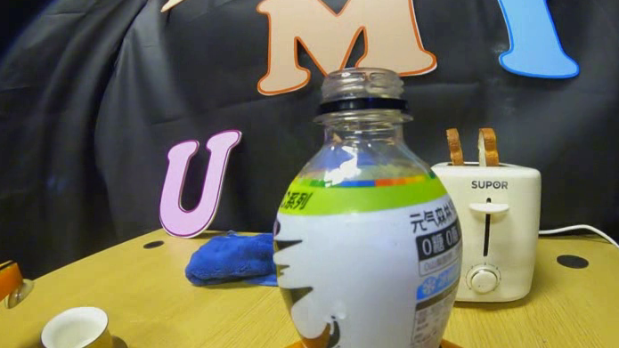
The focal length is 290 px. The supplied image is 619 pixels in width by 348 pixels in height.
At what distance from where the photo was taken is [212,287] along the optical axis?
32.9 centimetres

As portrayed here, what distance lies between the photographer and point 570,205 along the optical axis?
1.236ft

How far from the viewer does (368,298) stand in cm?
6.6

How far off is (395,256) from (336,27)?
23.83 inches

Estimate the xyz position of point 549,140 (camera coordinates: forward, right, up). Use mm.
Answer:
(392, 424, 95)

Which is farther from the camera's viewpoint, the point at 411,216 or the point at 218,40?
the point at 218,40

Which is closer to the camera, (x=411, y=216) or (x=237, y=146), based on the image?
(x=411, y=216)

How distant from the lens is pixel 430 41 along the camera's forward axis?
1.500 feet

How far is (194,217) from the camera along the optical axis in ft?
2.028

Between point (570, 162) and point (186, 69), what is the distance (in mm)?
906

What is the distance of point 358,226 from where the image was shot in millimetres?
69

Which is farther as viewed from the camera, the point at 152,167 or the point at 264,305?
the point at 152,167

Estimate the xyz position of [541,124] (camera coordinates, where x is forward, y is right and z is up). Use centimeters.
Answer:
(39.4, 40.8, 12.8)

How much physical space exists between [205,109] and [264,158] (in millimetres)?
209

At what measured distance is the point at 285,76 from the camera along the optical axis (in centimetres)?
59.9

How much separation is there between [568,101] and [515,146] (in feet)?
0.549

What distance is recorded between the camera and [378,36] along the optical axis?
499mm
